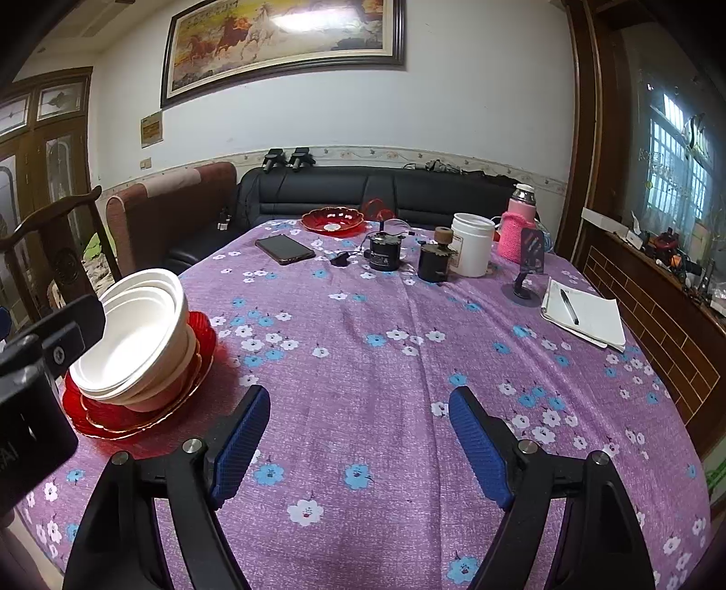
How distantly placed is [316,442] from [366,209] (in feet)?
3.180

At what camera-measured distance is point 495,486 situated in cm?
6.2

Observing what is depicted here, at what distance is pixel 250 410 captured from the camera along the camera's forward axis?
0.094 m

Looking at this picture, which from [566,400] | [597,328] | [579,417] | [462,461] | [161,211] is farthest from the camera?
[161,211]

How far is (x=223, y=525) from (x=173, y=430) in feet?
0.356

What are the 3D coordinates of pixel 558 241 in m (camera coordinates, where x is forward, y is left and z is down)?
(1.387, -1.268, -0.451)

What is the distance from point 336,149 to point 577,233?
1.626 m

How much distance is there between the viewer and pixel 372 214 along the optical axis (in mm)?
1036

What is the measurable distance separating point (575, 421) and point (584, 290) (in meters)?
0.395

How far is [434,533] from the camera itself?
14.9cm

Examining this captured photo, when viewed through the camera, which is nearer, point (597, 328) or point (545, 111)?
point (597, 328)

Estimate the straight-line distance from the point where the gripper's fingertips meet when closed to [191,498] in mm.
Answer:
92

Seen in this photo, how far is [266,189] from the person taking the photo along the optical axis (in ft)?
4.900

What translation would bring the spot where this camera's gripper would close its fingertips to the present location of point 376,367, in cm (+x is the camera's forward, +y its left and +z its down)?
(17.2, -1.9, 2.4)

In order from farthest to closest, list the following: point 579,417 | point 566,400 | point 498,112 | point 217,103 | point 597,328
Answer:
point 217,103
point 498,112
point 597,328
point 566,400
point 579,417

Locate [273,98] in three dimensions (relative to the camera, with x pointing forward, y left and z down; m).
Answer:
(1.385, 0.565, -1.430)

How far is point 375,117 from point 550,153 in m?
1.201

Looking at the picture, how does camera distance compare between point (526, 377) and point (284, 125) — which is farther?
point (284, 125)

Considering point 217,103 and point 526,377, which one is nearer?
point 526,377

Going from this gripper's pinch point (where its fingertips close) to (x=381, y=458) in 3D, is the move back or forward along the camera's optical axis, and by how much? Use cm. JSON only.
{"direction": "forward", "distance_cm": 7.8}

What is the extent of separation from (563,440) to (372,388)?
0.214 metres

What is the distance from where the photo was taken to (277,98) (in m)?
1.386

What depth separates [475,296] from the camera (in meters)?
0.420

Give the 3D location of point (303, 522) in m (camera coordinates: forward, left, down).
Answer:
(0.156, 0.040, 0.151)

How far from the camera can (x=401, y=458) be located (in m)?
0.208

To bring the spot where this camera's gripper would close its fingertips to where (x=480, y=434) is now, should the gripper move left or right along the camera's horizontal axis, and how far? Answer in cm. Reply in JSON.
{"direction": "right", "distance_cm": 4.0}

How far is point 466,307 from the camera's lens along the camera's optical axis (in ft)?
1.324
